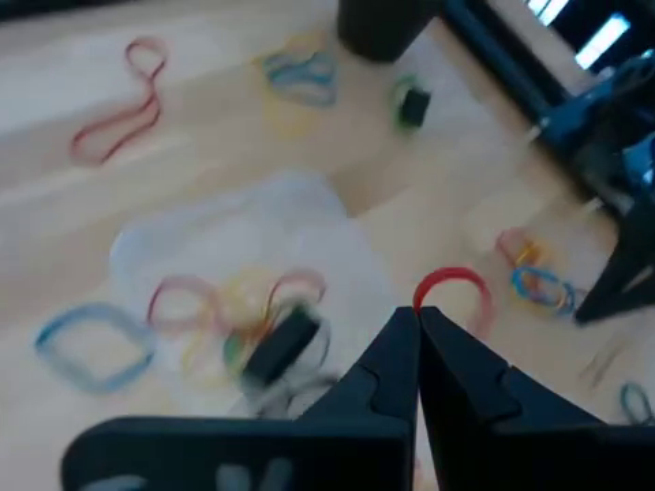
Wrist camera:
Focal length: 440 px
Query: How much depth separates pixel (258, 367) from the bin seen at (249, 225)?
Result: 7 centimeters
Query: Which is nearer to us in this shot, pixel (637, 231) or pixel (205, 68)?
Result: pixel (637, 231)
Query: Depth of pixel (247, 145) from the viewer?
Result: 39 centimeters
